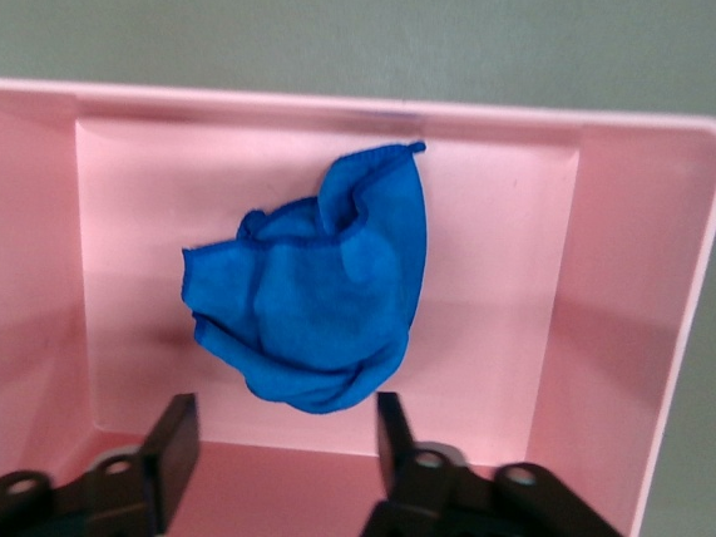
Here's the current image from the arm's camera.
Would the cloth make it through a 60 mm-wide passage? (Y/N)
N
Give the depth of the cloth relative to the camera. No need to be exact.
260 mm
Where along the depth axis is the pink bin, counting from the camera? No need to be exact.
293 mm
